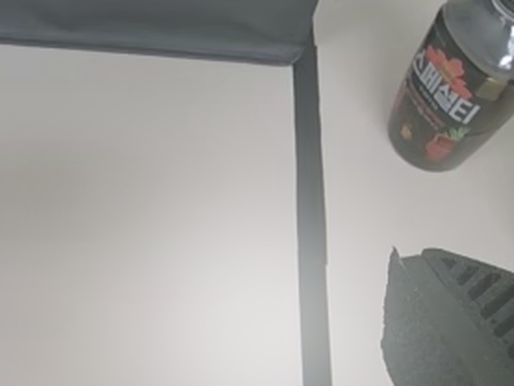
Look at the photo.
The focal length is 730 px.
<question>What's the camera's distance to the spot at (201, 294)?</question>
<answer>457mm</answer>
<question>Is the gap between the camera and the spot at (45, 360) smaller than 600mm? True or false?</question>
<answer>true</answer>
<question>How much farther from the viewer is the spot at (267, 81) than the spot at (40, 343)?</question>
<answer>118mm</answer>
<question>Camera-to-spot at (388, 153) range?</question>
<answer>530mm</answer>
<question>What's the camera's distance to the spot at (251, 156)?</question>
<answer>510mm</answer>
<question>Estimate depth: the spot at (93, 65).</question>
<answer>525mm</answer>
